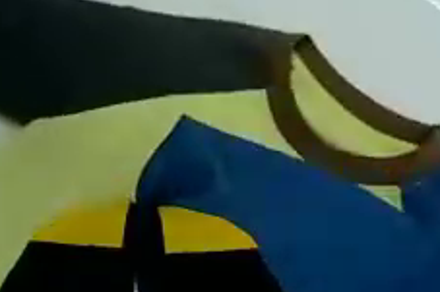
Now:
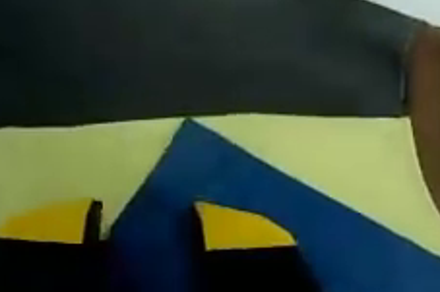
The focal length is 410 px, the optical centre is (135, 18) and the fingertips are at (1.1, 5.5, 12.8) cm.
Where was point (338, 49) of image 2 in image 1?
[221, 54]
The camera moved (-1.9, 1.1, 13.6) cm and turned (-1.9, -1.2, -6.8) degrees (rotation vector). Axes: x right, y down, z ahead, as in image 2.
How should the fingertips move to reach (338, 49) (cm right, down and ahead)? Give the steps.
Match in image 1: (221, 54)
Lens distortion: too large to triangulate
Estimated depth: about 15.5 cm
Right of the camera: about 8.4 cm
Down from the camera: about 1.3 cm
From the fingertips = (right, down, depth) - fingertips = (8.4, 1.3, 15.5) - (1.1, 5.5, 12.8) = (7.3, -4.2, 2.7) cm
Between the fingers? no
